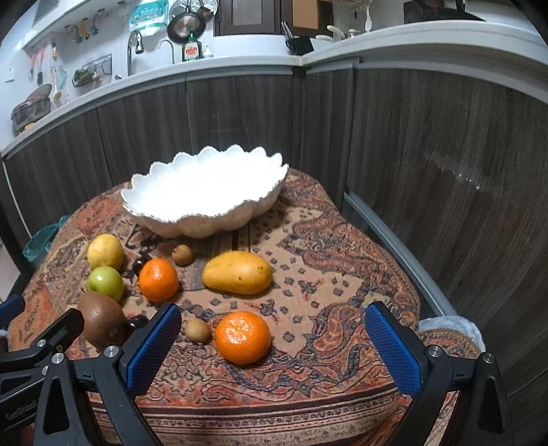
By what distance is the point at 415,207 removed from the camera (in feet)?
1.055

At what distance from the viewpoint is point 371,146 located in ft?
1.392

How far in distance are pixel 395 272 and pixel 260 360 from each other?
0.192 metres

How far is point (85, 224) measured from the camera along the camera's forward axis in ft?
1.128

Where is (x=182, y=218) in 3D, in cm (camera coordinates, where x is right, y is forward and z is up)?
(-10.2, 23.8, 0.6)

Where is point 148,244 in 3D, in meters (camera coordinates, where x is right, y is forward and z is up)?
(-0.189, 0.300, -0.030)

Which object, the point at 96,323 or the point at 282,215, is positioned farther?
the point at 282,215

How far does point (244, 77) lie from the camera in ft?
2.276

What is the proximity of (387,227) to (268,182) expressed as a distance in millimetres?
254

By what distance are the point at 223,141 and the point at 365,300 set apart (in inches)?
30.69

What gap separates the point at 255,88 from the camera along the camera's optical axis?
28.50 inches

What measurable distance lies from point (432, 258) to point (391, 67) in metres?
0.340

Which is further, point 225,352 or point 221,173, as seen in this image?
point 221,173

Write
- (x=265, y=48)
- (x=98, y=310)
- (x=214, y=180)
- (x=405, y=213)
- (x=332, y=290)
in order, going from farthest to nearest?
1. (x=265, y=48)
2. (x=214, y=180)
3. (x=405, y=213)
4. (x=332, y=290)
5. (x=98, y=310)

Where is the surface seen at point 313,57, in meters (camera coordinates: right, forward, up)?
(0.125, 0.569, 0.534)

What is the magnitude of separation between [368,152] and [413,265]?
25.2 cm

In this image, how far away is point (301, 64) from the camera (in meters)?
0.677

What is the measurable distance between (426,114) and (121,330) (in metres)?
0.467

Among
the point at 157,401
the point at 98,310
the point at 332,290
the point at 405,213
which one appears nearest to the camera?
the point at 157,401

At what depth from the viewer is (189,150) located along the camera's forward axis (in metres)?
0.807

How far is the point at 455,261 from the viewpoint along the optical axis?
238 millimetres

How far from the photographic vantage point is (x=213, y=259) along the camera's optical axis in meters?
0.236

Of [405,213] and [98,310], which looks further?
[405,213]
